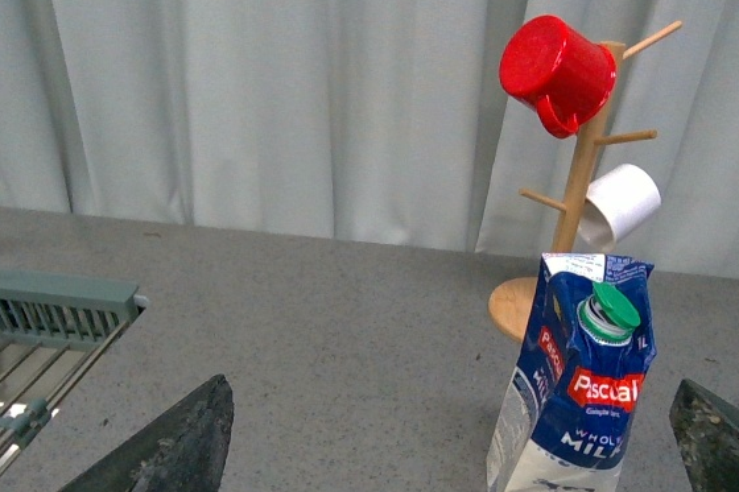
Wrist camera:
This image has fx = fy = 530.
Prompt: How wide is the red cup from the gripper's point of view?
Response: 9.2 centimeters

